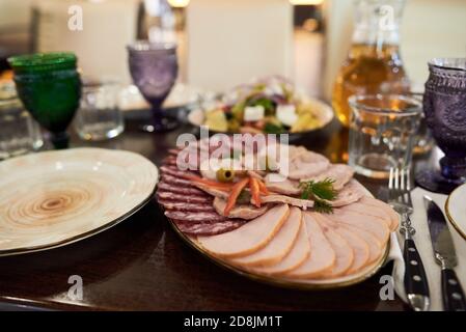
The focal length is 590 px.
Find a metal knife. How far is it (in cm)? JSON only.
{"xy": [444, 257], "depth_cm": 63.7}
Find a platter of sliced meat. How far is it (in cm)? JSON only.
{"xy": [277, 216], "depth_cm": 66.4}
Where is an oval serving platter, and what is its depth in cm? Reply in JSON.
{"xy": [285, 281], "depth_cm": 58.4}
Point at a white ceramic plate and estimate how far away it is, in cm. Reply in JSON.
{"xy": [317, 104], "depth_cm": 114.2}
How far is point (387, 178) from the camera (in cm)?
84.4
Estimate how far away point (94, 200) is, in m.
0.761
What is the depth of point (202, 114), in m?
1.074
